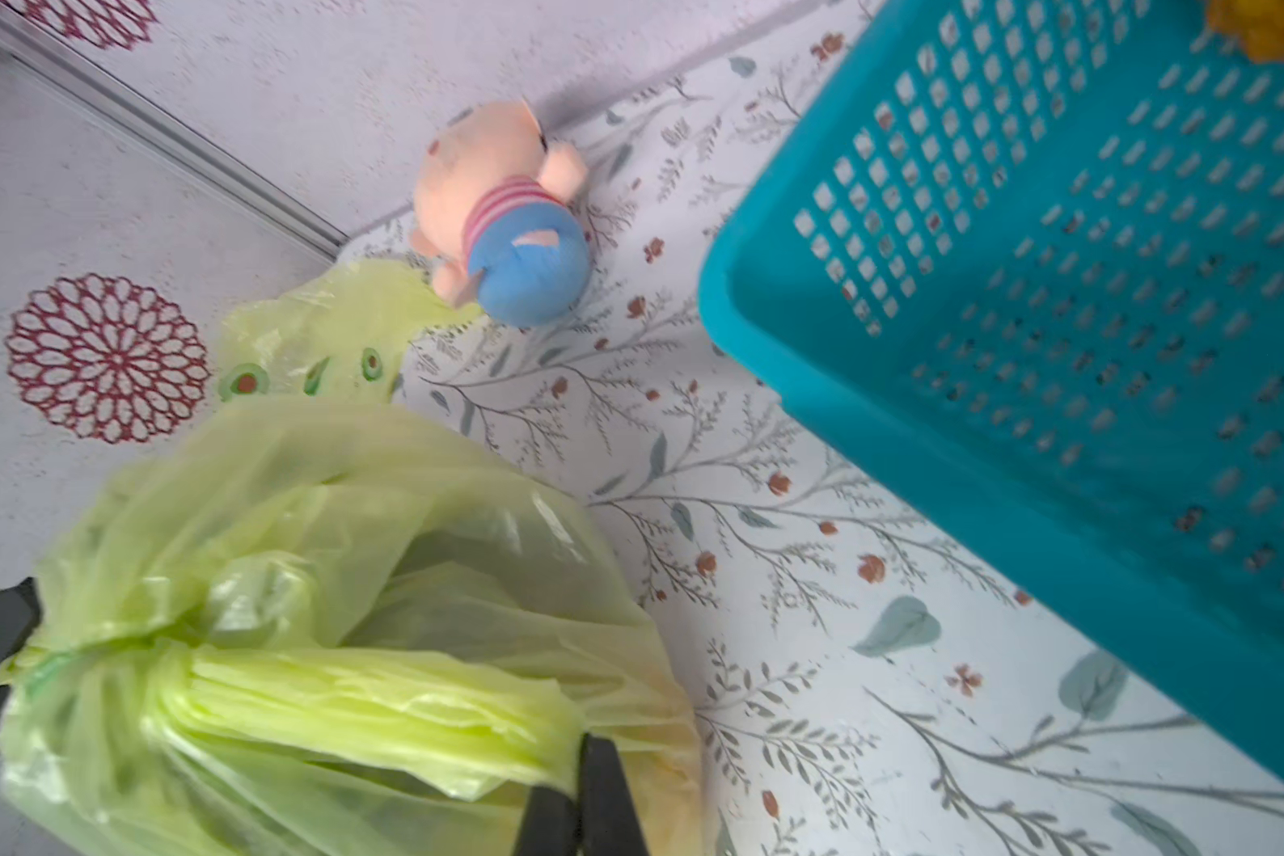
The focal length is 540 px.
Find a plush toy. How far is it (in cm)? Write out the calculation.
Position in the image: (499, 183)
Opposite edges: (496, 102), (502, 320)
Apparent size = √((502 − 496)² + (320 − 102)²) = 218 px
Real size ≈ 14.9 cm
Distance from the camera = focal length × real size ÷ apparent size = 540 × 14.9 ÷ 218 = 36.9 cm
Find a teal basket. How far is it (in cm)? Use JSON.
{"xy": [1032, 274], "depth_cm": 23.1}
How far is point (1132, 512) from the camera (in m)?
0.192
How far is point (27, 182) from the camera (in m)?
0.535
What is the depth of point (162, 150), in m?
0.617
